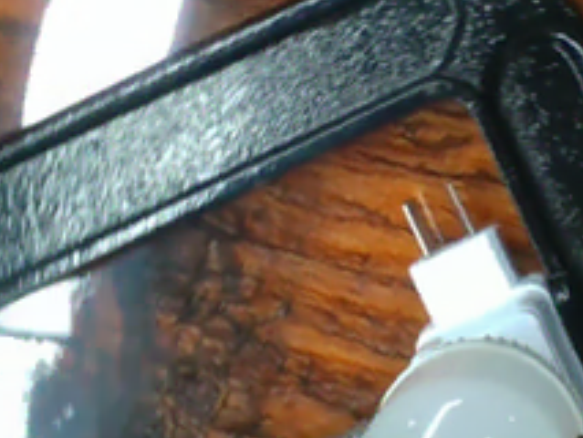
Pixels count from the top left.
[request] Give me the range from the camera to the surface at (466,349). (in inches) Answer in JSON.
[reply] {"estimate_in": 11.0}
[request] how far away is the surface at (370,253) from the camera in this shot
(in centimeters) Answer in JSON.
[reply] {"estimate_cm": 37.8}
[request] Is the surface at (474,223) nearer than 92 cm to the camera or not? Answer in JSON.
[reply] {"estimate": true}
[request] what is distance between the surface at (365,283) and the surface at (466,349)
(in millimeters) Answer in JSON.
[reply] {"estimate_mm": 102}
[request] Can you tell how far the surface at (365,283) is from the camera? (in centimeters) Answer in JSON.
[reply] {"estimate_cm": 38.0}
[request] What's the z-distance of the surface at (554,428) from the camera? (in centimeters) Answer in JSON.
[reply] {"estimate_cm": 25.2}
